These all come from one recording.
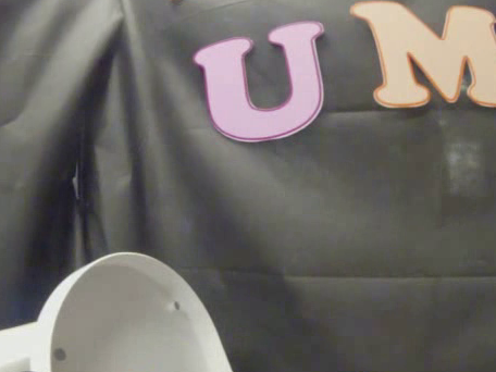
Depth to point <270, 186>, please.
78.0 centimetres.
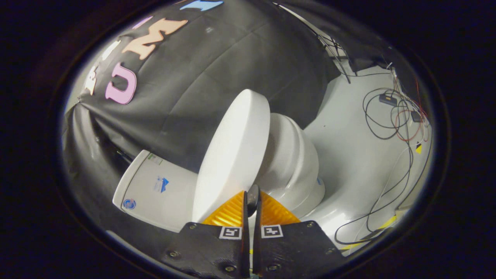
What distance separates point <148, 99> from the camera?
51.5 centimetres.
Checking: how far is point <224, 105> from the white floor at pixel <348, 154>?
66.4 centimetres.
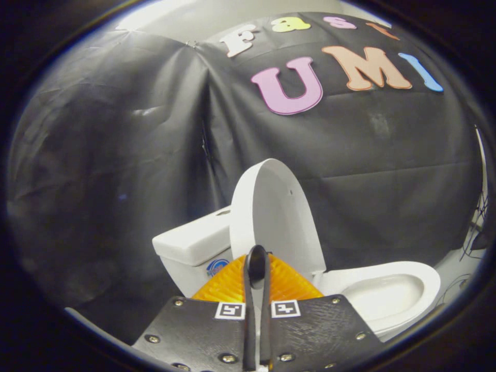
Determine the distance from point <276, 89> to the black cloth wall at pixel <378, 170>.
61.7 centimetres.
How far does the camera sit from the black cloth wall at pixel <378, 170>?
52.1 centimetres.
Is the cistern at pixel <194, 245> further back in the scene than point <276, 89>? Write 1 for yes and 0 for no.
0
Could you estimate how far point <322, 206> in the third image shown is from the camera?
66.9 centimetres.
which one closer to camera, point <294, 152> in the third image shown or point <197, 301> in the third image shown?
Point <197, 301> in the third image shown.
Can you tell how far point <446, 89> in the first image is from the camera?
65.9 centimetres.
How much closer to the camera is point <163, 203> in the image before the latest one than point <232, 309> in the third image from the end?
45.2 centimetres.
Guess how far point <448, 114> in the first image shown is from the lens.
66.1 centimetres.
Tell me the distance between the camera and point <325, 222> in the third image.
66.9 centimetres.
